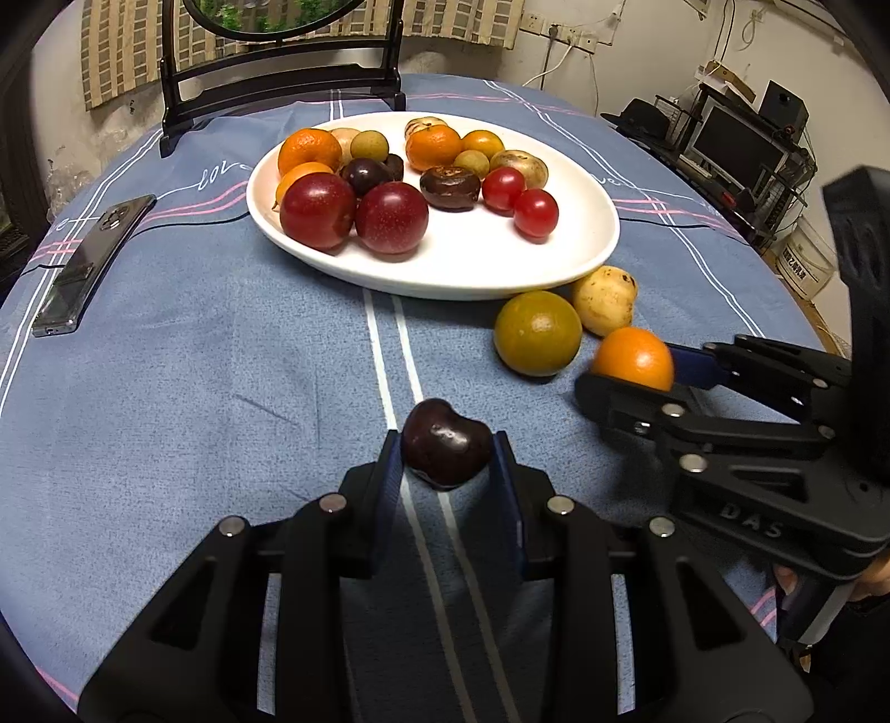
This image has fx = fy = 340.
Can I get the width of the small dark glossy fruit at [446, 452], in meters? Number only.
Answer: 0.031
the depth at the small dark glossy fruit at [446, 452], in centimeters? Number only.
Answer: 10.7
